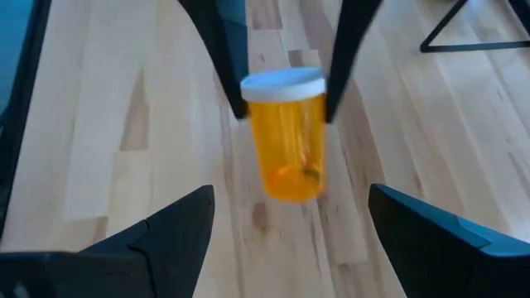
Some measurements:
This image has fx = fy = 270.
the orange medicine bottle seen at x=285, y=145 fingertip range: 3.3 cm
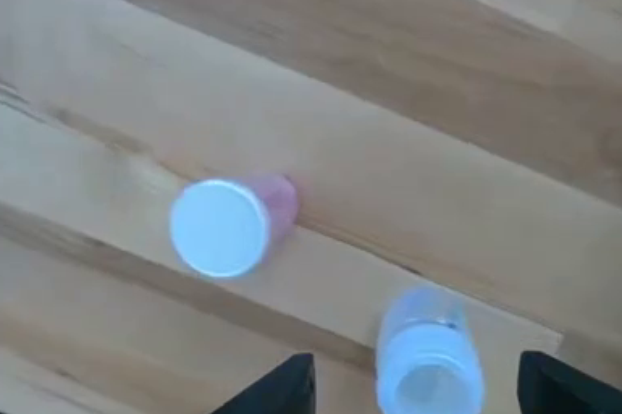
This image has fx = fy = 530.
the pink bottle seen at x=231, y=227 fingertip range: 6.8 cm
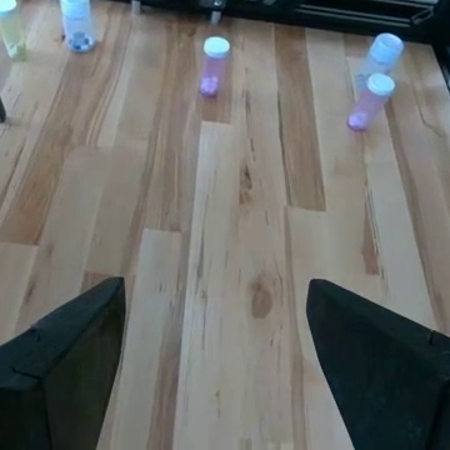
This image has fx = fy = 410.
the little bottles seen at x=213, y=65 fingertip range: 37.7 cm
